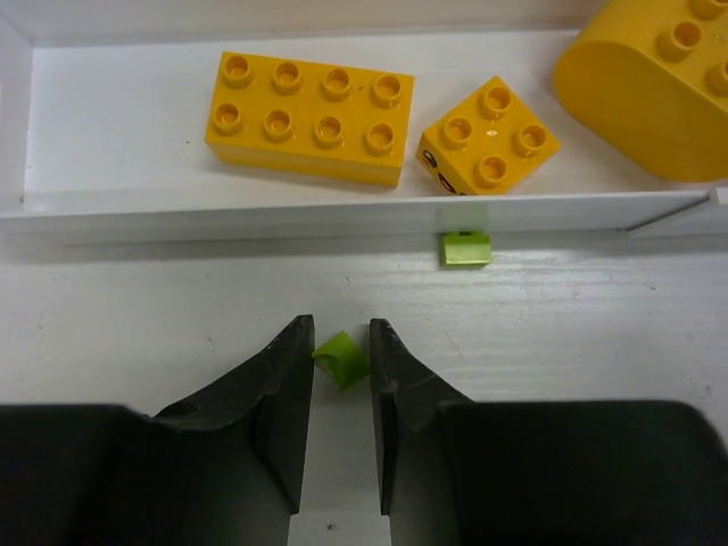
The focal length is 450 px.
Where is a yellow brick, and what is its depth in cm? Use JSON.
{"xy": [284, 114], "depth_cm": 13.6}
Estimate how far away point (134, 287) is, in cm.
15.5
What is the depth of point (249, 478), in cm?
6.6
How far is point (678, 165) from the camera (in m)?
0.144
